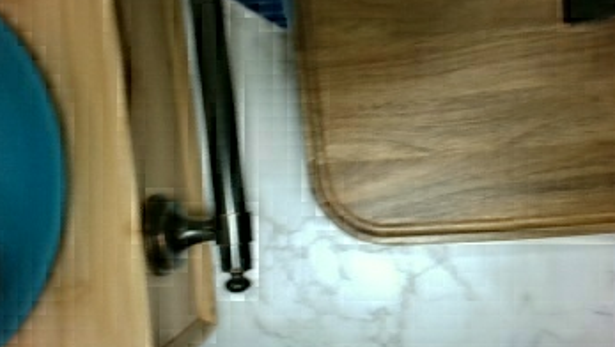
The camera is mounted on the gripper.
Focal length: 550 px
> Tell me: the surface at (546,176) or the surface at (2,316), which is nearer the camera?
The surface at (2,316).
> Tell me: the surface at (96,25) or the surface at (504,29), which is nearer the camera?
The surface at (96,25).
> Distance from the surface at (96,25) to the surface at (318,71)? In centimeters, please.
16.1 cm.
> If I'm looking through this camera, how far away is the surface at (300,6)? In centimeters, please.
41.0 cm.
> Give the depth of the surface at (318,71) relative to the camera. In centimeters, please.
40.8 cm.
